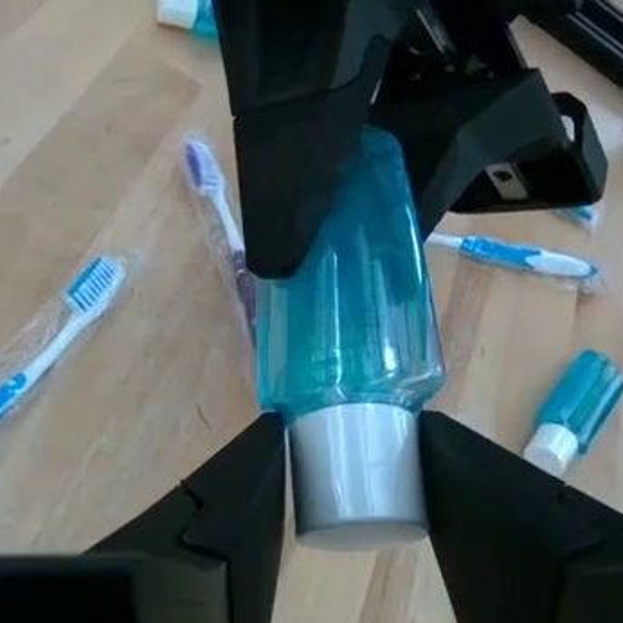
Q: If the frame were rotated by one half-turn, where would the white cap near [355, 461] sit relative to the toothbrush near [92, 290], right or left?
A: left
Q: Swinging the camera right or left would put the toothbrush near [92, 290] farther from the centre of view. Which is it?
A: right
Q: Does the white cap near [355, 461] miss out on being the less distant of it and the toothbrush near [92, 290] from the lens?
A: no
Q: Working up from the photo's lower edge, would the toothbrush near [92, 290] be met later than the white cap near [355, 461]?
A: yes
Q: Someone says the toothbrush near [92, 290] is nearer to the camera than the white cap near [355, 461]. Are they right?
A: no
